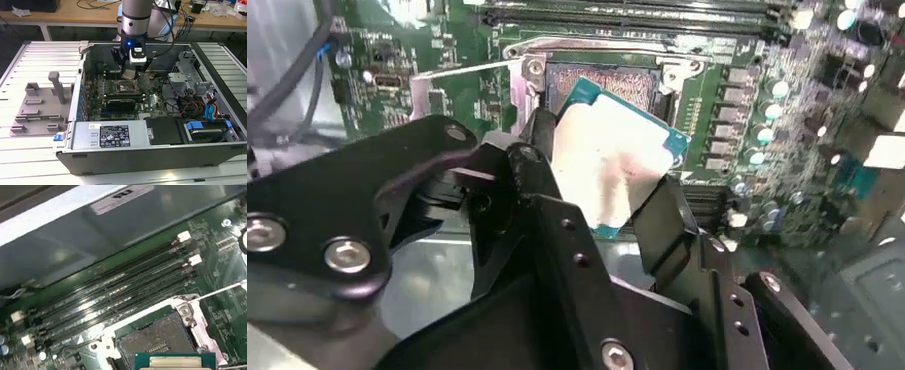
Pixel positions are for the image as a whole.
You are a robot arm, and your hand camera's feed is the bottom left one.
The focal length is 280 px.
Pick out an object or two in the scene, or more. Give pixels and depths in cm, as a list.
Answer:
- open socket (153, 342): 22.9 cm

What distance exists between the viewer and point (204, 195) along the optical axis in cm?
18.6

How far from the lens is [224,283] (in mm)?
226

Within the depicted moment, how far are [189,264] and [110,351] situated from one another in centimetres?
9.8

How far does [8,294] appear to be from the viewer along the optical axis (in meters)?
0.22

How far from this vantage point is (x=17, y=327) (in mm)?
229

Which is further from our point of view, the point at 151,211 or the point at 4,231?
the point at 151,211

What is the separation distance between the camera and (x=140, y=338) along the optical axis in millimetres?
231

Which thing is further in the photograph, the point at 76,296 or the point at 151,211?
the point at 76,296

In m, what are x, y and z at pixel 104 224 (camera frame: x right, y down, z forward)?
(-0.010, -0.029, 0.155)

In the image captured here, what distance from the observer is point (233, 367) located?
221mm

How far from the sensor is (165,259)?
9.02 inches

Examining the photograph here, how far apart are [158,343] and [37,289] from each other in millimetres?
112

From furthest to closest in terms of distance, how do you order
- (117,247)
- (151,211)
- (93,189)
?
(117,247) → (151,211) → (93,189)

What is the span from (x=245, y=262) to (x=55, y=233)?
163 mm

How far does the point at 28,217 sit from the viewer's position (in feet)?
0.30

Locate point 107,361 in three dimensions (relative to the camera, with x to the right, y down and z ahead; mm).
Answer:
(-13, 70, 233)

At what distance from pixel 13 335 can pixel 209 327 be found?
16.9cm
